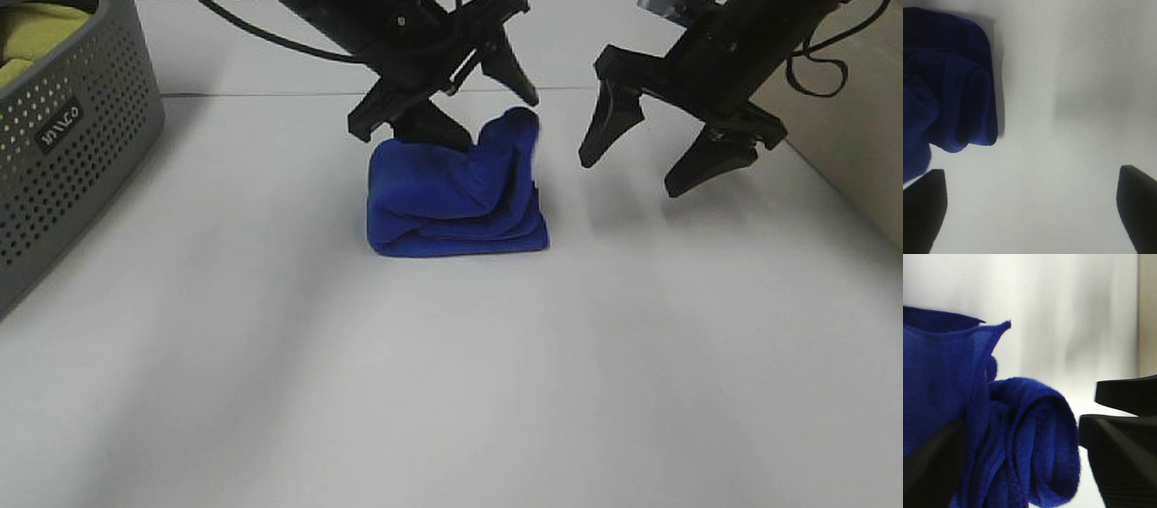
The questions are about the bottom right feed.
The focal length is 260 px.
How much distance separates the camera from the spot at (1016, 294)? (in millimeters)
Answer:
Maybe 247 mm.
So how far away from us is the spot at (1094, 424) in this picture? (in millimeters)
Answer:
Estimated at 115 mm.
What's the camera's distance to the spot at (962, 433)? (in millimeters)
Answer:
About 117 mm from the camera.
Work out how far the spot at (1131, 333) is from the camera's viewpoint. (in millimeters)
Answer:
About 415 mm from the camera.
